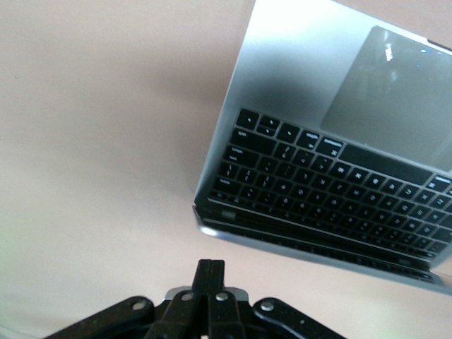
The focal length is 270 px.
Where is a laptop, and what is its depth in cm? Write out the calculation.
Position in the image: (327, 171)
Opposite edges: (319, 262), (377, 20)
Size in pixels = √((377 - 319)² + (262 - 20)²) = 249 px
True size ≈ 21.7 cm
Depth = focal length × true size / size in pixels = 270 × 21.7 / 249 = 23.5 cm
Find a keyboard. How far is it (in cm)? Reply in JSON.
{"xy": [283, 171], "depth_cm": 26.2}
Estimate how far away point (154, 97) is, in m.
0.236
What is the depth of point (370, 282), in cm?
35.3
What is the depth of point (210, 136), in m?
0.253
